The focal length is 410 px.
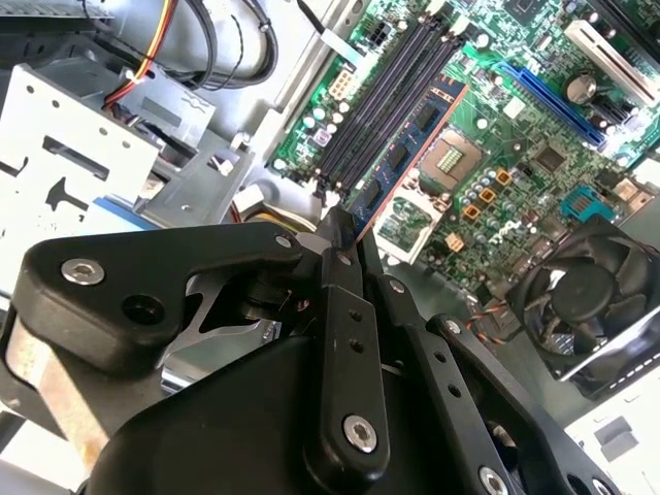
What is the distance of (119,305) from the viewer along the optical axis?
0.068m

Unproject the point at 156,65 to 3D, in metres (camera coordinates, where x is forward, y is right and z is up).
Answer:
(0.254, -0.108, 0.114)

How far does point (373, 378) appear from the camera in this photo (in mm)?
75

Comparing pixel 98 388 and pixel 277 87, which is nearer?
pixel 98 388

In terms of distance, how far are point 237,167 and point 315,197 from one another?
81 mm

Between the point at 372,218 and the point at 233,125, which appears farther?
the point at 233,125

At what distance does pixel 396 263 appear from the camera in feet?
1.145

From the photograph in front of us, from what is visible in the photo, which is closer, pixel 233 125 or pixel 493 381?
pixel 493 381

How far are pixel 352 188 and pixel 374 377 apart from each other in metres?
0.269

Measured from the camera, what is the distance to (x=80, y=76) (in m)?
0.246

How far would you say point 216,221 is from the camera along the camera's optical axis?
0.710ft

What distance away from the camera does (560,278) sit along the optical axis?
0.293m

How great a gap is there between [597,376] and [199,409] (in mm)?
274

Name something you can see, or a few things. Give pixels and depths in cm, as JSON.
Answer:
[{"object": "ram", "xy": [411, 144], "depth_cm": 13.7}, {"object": "fan", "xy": [588, 299], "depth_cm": 26.6}]

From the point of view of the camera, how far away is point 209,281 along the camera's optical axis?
0.091 m

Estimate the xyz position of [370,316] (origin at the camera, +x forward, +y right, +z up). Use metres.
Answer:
(0.095, 0.010, -0.016)

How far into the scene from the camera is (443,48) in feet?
0.926

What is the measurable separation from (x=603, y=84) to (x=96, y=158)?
1.103 ft
